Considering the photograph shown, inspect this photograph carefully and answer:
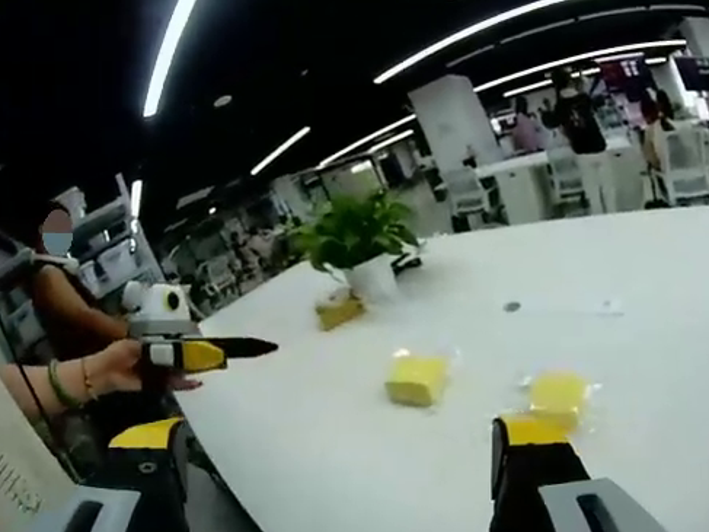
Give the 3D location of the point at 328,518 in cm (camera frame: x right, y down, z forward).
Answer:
(-2.8, 31.1, 28.7)

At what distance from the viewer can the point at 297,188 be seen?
547.0 centimetres

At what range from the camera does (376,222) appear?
86.3 cm

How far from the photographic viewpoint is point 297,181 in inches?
215.83

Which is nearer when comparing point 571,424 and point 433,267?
point 571,424

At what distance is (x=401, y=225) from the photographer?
908 millimetres

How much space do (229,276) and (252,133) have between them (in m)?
2.551

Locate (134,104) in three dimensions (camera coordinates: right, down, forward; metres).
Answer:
(-2.168, -1.704, 2.209)

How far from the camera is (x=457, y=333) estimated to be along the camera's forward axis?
0.587 m

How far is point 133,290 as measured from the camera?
0.301 m

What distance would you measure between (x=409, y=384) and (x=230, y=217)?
17.832ft

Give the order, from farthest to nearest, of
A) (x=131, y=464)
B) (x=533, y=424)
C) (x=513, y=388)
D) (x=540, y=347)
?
(x=540, y=347) > (x=513, y=388) > (x=533, y=424) > (x=131, y=464)

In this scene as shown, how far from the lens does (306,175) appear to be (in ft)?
18.061

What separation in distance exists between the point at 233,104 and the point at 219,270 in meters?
2.987

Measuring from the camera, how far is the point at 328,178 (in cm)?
552.2

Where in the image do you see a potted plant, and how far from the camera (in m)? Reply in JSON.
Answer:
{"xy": [357, 242], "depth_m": 0.795}

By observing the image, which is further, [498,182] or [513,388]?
[498,182]

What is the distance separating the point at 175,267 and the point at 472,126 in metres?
6.023

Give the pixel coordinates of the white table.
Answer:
(684, 309)
